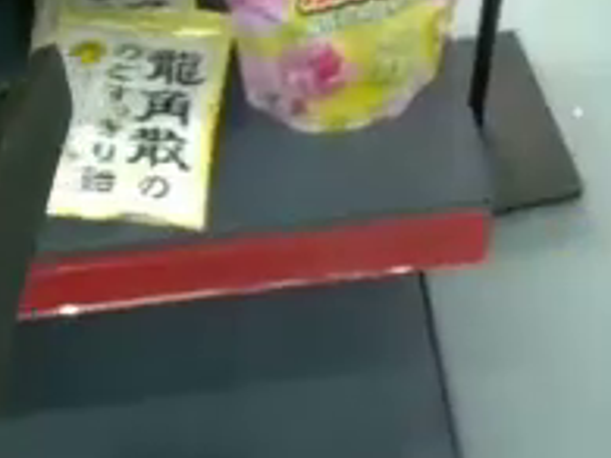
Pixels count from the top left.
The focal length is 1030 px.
I need the actual distance from the surface at (468, 324) to the snack packets at (133, 120), not the on-screen one. Use millimetres.
Answer: 625
Range to the snack packets at (133, 120) in millimetres?
Answer: 749
How far does the camera sit from the surface at (89, 180) in millimetres?
Answer: 724
